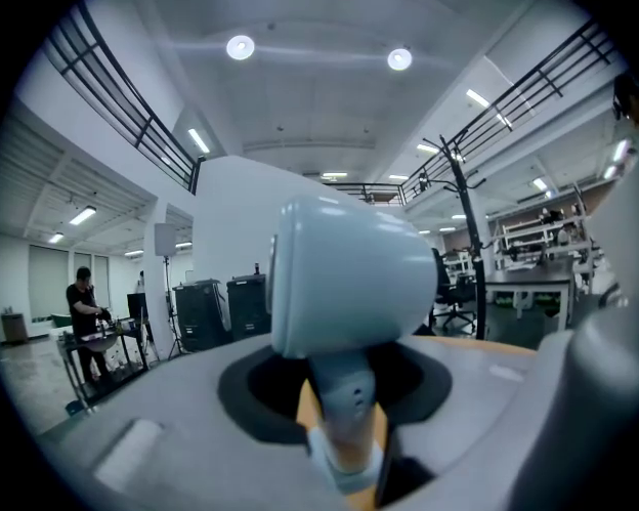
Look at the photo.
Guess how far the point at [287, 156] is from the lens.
approx. 500.0 centimetres
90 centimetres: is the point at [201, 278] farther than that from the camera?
yes
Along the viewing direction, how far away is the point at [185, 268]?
approx. 366.1 centimetres
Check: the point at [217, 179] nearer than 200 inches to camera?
yes
